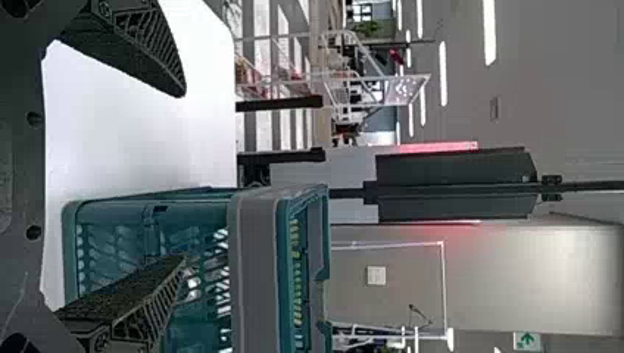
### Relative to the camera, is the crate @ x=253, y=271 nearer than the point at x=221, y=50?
Yes

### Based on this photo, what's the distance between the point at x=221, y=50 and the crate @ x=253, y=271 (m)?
0.604 m

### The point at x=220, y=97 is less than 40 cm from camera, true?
No

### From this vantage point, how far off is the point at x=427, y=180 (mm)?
1489 mm

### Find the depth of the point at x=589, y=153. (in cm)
234.9 cm

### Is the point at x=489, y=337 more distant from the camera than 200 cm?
Yes

